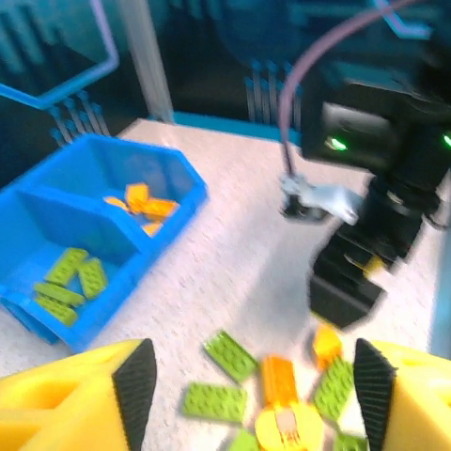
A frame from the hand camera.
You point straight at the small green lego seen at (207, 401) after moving 4.9 centimeters left and 26.4 centimeters down.
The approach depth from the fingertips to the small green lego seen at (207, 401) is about 18.6 centimeters.
